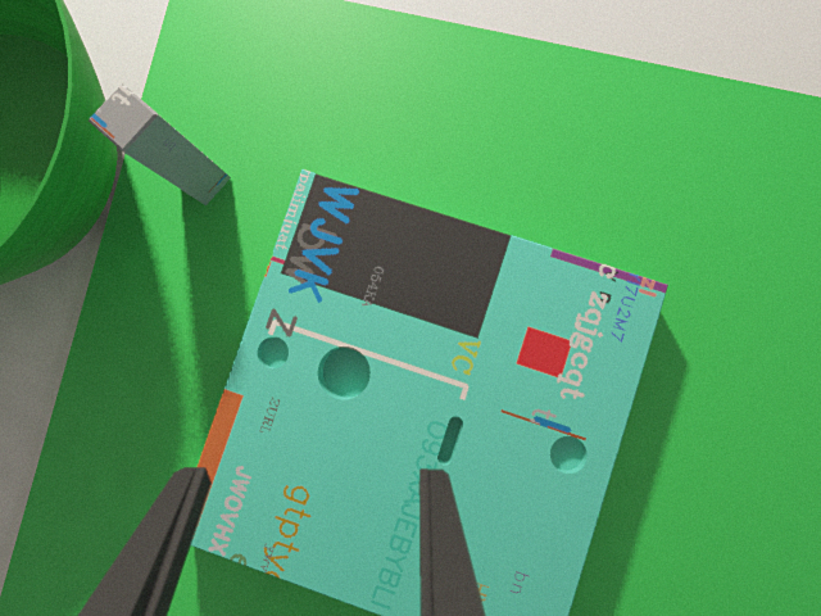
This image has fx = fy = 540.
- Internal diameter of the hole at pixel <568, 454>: 1.3 centimetres
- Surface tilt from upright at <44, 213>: 16°
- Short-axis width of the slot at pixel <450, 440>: 0.5 centimetres
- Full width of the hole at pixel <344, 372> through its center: 2.0 centimetres
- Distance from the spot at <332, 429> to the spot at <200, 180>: 10.8 centimetres
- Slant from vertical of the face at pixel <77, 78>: 13°
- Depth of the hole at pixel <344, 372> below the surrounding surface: 1.0 centimetres
